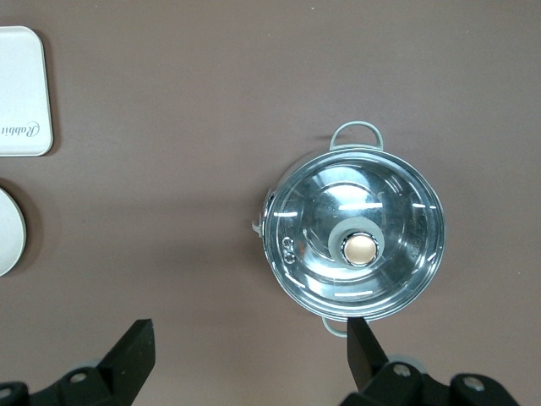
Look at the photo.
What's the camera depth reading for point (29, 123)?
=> 57.4 cm
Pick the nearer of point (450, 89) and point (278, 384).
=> point (450, 89)
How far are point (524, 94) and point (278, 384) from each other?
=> 65.2 cm
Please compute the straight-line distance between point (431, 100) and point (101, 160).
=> 57.2 cm
